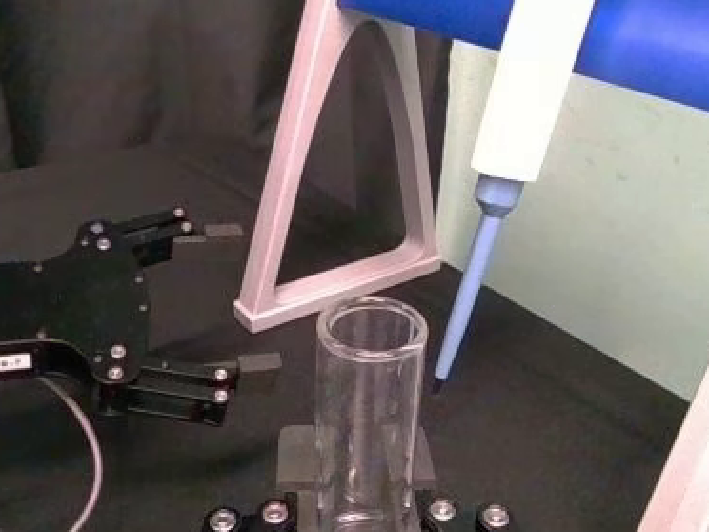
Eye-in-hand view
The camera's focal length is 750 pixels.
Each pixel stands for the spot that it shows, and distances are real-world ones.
The straight-line distance between the point at (351,60) and the point at (668,416) is 20 in.
Judging by eye, the point at (246,189) is 27 in from the camera.
The additional distance from the camera to the point at (384,138), beyond the point at (668,416), is 18 in.
Measured from the camera, the farther of the point at (387,243) and the point at (151,376) is the point at (387,243).
Along the camera's viewing axis, the point at (153,498) is 15 in out.
The range from the camera to the point at (351,60) is 32 in.
